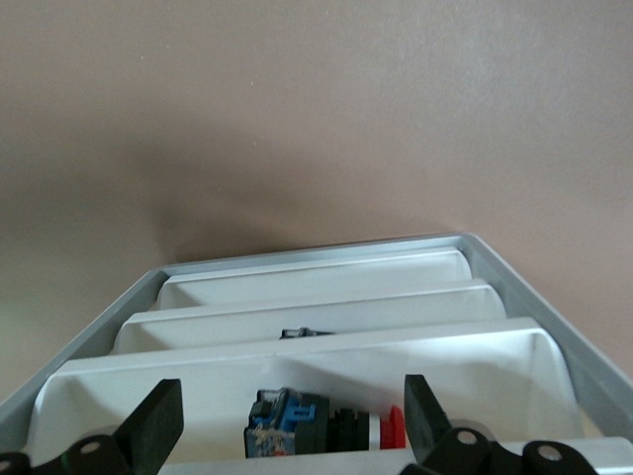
Input: What's the as-the-crow-flies distance from pixel (11, 259) to the drawer seen at (301, 365) (cm)?
Output: 33.6 cm.
Input: What's the distance from my viewpoint to pixel (317, 209) (cm)?
Output: 32.3 cm.
Input: From the camera, how far is the drawer seen at (301, 365) (cm)?
Output: 19.2 cm.
Input: How far does the camera sit from pixel (110, 295) (cm)?
Output: 37.0 cm.
Input: how far away is pixel (514, 99) from the camera in this shot
Give it in cm.
Output: 28.1 cm.
